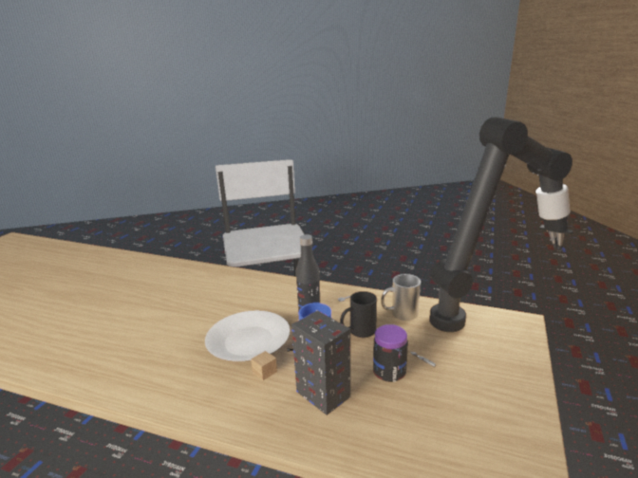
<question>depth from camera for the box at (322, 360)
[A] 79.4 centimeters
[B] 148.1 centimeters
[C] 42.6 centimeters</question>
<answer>A</answer>
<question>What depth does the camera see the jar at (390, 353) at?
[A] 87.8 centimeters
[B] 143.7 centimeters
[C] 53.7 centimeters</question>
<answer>A</answer>
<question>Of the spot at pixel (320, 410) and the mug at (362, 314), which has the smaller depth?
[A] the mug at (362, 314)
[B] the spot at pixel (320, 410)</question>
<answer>B</answer>
